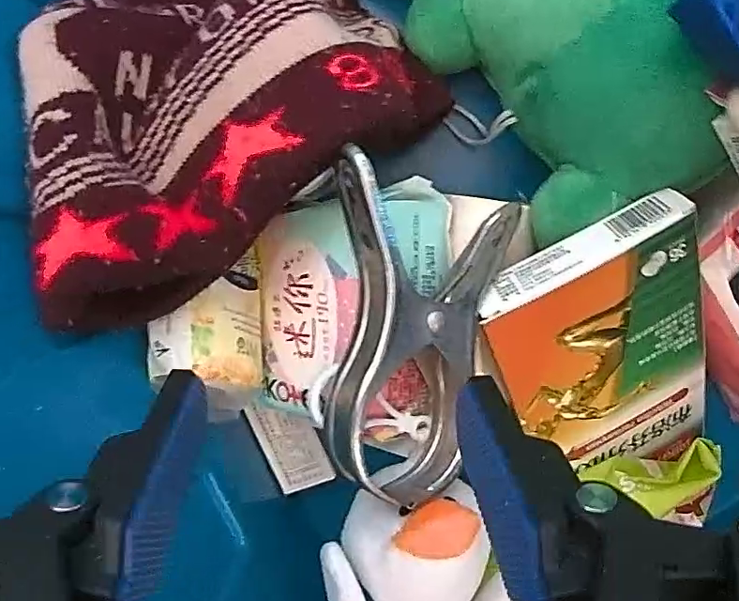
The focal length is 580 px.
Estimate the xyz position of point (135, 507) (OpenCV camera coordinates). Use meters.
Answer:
(-0.034, 0.032, 0.077)

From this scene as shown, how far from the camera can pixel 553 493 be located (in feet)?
0.278

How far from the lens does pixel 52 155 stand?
0.143 metres

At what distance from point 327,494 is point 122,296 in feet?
0.481

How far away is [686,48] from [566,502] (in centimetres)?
14.4

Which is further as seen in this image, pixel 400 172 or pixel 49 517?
pixel 400 172

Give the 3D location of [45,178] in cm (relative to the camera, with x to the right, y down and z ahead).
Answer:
(-9.2, -3.3, 14.3)

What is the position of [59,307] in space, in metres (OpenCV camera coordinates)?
(-0.087, 0.004, 0.146)

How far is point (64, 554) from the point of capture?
66 mm

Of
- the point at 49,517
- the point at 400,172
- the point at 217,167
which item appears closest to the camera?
the point at 49,517

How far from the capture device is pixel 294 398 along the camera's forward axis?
0.211 metres

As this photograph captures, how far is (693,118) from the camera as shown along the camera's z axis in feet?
0.526

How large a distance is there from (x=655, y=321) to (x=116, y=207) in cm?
18.4

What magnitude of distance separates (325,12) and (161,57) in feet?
0.195

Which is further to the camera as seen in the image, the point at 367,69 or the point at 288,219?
the point at 288,219

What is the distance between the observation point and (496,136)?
0.229 metres

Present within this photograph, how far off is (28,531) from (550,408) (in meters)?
0.181

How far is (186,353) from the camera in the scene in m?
0.181

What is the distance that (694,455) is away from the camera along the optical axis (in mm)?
207

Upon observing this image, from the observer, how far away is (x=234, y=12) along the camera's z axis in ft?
0.543

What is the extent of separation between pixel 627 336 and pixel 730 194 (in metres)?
0.072

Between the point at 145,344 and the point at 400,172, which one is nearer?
the point at 145,344

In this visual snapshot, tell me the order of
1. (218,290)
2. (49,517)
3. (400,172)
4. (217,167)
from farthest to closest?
(400,172) > (218,290) > (217,167) > (49,517)
